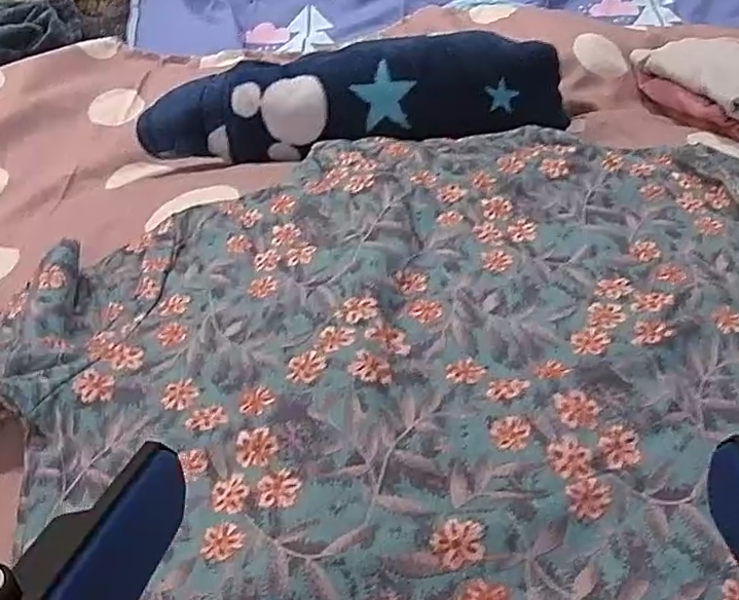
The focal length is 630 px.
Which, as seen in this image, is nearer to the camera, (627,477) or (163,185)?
(627,477)

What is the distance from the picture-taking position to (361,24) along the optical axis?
3.266 ft

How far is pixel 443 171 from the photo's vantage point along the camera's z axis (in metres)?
0.414

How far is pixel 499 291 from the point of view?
328 millimetres

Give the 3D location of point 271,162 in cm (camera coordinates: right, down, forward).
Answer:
(-8.8, -12.0, 55.1)

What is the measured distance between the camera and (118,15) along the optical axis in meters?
1.045

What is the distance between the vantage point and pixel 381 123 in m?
0.505

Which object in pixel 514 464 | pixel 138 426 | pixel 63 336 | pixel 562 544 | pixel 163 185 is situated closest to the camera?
pixel 562 544

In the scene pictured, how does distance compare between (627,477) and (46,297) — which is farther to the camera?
(46,297)

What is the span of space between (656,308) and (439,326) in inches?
4.37

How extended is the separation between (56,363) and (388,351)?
0.172 meters

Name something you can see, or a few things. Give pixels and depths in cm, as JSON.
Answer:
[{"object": "navy star-patterned garment", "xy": [354, 102], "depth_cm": 50.4}]

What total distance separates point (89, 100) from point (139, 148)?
167 millimetres

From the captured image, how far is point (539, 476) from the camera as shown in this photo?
9.28 inches

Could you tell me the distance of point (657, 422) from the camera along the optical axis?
24.4 cm

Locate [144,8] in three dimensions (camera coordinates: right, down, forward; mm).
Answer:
(-407, -496, 982)

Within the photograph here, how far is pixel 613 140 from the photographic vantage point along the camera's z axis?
1.515 ft

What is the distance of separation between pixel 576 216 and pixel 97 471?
299 mm
